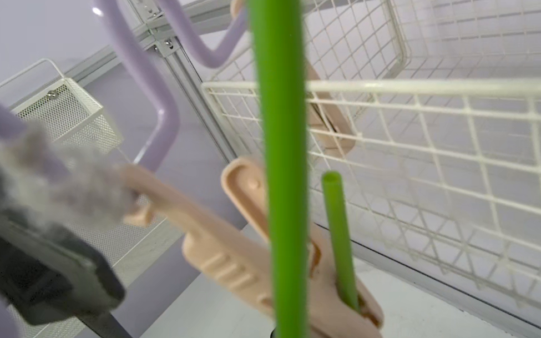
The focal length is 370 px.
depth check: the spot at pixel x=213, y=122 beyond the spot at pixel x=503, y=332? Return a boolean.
True
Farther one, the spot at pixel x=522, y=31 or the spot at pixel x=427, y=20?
spot at pixel x=427, y=20
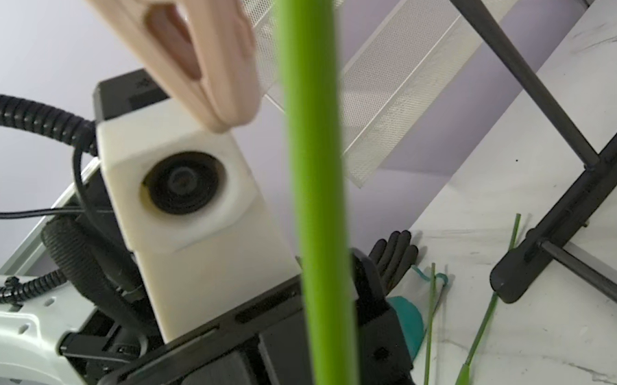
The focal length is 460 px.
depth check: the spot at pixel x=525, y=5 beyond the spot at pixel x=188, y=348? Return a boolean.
True
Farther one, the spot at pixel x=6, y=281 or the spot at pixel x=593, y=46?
spot at pixel x=593, y=46
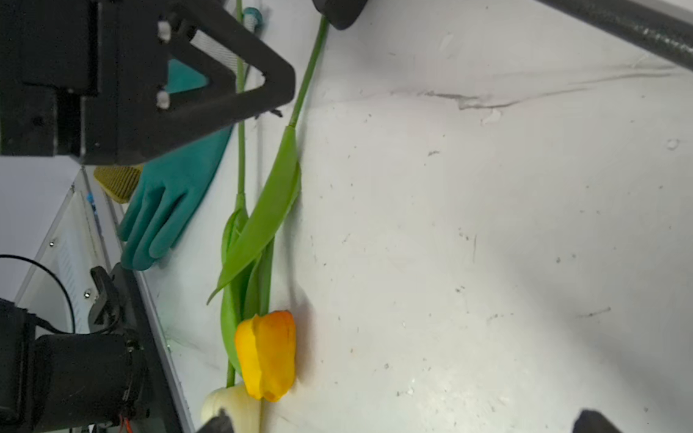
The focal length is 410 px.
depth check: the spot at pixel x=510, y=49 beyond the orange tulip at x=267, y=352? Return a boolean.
False
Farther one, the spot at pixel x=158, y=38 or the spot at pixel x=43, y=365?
spot at pixel x=43, y=365
